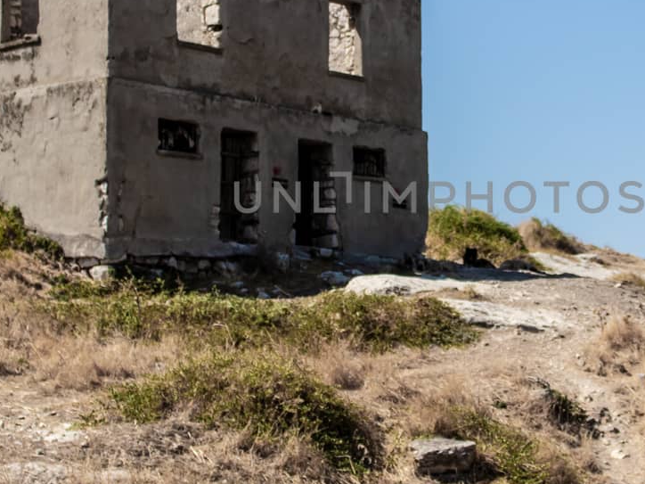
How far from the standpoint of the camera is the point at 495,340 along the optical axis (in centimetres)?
1626

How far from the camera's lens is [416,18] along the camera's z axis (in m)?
24.8

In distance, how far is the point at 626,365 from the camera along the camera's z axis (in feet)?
49.0

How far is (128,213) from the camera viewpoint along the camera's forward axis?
20.0m

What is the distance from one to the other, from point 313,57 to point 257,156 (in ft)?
7.47

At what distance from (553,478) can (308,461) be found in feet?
7.76

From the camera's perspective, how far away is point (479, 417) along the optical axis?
12.6 metres

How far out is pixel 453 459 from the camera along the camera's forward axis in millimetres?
11555

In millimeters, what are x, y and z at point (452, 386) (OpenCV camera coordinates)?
(1326, 1474, 13297)

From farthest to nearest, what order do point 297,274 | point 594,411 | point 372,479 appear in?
point 297,274 → point 594,411 → point 372,479

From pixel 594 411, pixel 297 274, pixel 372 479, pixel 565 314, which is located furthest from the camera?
pixel 297 274

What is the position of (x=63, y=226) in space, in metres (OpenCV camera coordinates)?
(-3.95, -0.24, 20.38)

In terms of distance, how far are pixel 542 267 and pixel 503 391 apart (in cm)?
1291

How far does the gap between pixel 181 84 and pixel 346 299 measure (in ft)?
18.1

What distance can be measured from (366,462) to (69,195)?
1020 centimetres

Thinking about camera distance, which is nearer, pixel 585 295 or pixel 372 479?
pixel 372 479

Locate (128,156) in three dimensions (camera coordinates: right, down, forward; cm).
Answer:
(-292, -130, 1998)

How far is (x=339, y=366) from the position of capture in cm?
1384

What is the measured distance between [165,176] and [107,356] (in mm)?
7307

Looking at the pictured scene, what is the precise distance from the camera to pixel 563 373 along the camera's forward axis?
48.7 ft

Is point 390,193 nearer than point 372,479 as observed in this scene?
No

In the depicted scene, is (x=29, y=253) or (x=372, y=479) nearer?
(x=372, y=479)

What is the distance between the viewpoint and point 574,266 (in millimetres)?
28277
